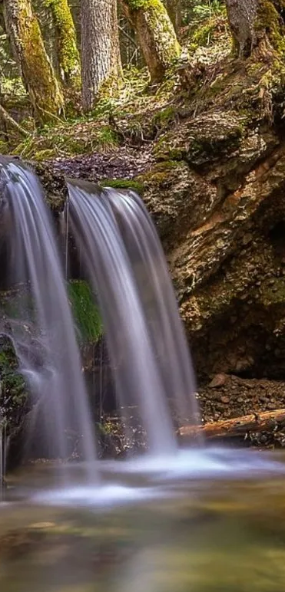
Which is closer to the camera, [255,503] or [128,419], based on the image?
[255,503]

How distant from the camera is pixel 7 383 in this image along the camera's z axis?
13.9ft

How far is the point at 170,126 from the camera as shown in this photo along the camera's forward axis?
8.60 m

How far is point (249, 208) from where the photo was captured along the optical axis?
6809 mm

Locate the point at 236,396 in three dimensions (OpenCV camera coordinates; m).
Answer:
(1.12, 1.19, 7.25)

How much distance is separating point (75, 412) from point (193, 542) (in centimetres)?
232

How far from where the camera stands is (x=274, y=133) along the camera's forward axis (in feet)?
22.3

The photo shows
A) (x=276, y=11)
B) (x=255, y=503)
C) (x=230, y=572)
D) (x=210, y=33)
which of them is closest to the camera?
(x=230, y=572)

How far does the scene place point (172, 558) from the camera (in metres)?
3.14

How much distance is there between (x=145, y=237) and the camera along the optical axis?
21.3 ft

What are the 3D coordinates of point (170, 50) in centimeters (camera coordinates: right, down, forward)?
(49, -435, 1077)

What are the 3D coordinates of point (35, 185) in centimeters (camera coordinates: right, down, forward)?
(-97, -100, 553)

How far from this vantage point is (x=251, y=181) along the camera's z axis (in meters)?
6.79

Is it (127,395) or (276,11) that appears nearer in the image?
(127,395)

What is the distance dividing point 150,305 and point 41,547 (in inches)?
143

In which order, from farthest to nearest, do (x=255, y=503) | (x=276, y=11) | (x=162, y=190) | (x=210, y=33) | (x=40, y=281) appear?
(x=210, y=33) > (x=276, y=11) > (x=162, y=190) > (x=40, y=281) > (x=255, y=503)

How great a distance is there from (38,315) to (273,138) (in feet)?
11.1

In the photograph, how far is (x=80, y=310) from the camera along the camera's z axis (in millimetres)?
5689

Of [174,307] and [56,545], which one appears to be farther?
[174,307]

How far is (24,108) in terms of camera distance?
1615cm

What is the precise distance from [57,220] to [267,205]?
2516 millimetres

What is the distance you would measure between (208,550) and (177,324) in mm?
3759

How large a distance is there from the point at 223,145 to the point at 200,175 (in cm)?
40
